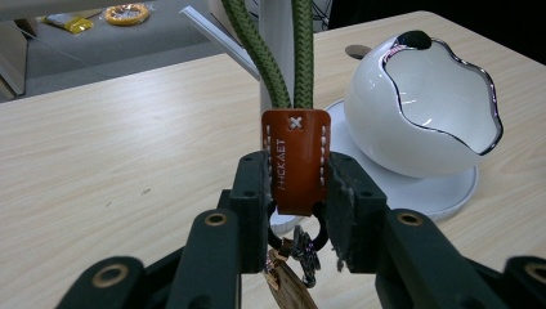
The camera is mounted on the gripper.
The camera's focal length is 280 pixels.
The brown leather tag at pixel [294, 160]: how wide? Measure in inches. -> approx. 0.8 in
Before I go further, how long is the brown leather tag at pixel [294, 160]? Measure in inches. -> approx. 1.6 in
